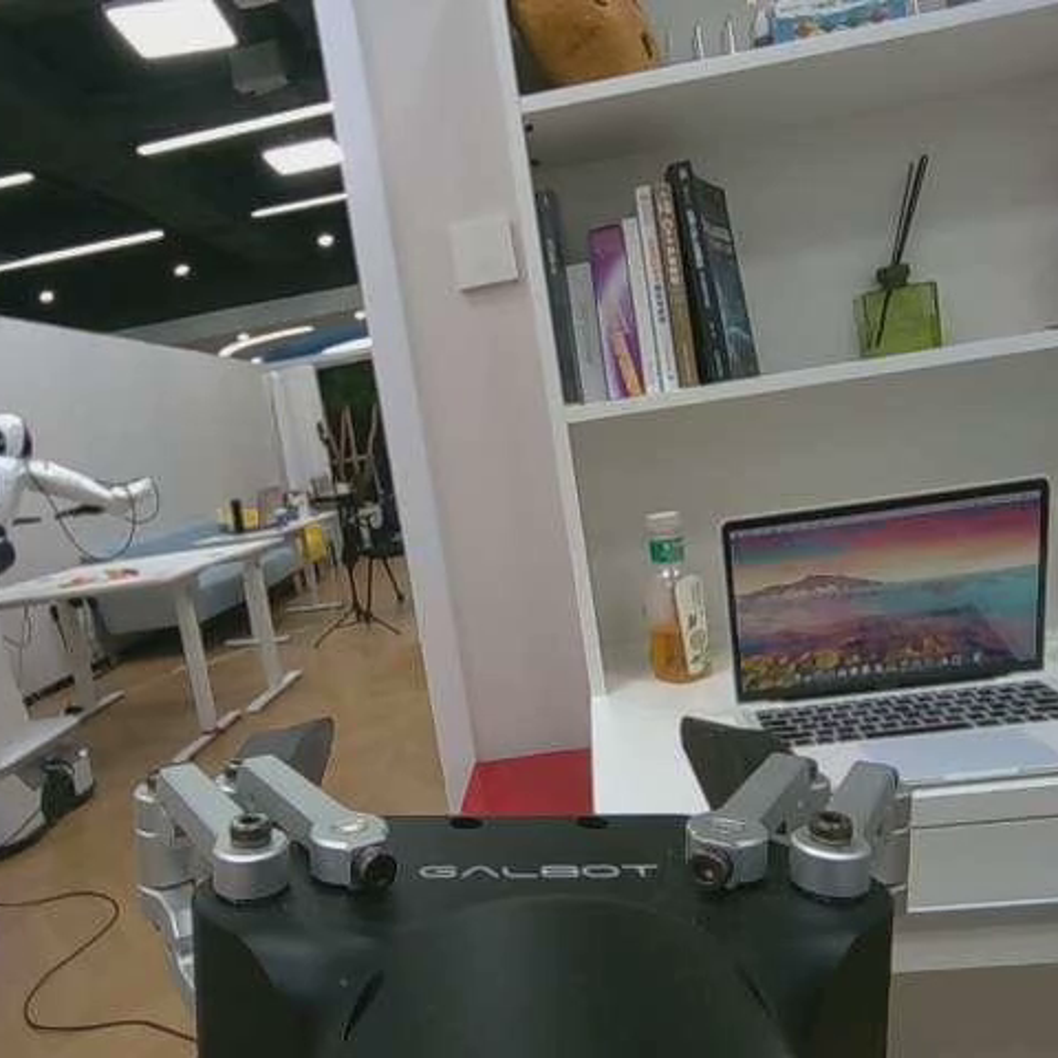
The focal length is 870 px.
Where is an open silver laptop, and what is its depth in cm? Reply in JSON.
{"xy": [893, 607], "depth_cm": 85.0}
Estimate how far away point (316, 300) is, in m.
6.21
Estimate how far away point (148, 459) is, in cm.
617.8
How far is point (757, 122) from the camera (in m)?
1.10
